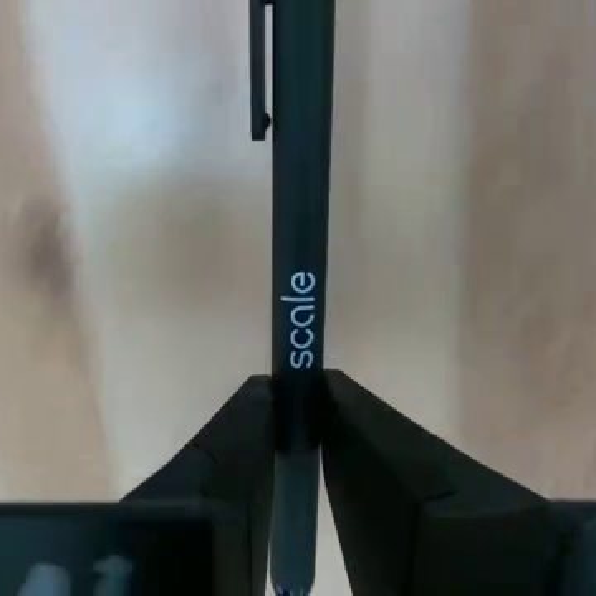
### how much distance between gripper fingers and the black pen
The fingertips are 41 mm from the black pen.

